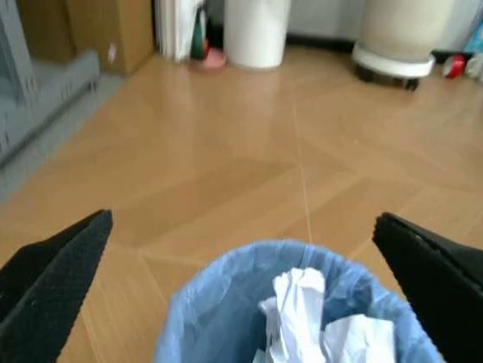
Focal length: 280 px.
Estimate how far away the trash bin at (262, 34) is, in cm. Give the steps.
Actual size ≈ 33.0 cm
Endpoints: (224, 34), (285, 34)
Size in the image = 285 − 224 = 61 px
Depth = focal length × actual size ÷ size in the image = 280 × 33.0 ÷ 61 = 151.5 cm
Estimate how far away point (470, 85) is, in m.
1.563
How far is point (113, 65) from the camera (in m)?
1.321
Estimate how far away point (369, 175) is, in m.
0.909
